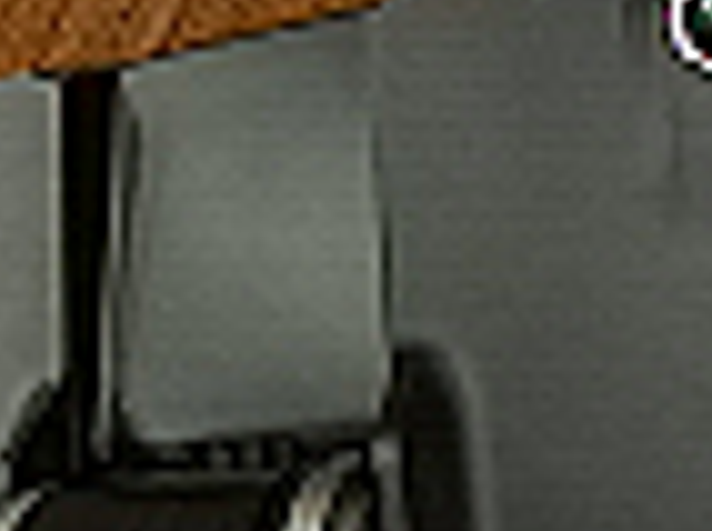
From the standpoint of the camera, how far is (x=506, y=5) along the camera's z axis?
1.387ft

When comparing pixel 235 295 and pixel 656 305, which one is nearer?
pixel 656 305

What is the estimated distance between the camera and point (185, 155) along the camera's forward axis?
0.522 meters

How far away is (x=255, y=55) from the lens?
520 mm

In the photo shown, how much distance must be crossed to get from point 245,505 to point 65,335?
0.170 metres

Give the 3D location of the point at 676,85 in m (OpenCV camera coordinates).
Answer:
(0.143, -0.081, 0.398)

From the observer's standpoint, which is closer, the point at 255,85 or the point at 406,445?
the point at 406,445

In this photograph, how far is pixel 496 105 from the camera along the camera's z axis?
1.381 ft

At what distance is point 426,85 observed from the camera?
0.432 metres

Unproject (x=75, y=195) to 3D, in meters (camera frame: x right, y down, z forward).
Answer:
(-0.159, -0.040, 0.521)

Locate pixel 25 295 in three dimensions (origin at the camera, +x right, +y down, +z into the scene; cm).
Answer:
(-18.4, 1.7, 51.2)

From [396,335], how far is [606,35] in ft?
0.553

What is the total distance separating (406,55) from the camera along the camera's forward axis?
0.437 meters

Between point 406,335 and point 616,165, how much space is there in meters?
0.123

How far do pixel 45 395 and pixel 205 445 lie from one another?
93mm

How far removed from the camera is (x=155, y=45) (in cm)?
79.5

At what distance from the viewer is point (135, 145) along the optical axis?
533 millimetres

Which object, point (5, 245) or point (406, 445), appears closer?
point (406, 445)

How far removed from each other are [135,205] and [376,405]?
0.188 m

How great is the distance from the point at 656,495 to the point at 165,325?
0.891ft

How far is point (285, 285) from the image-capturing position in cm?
48.5
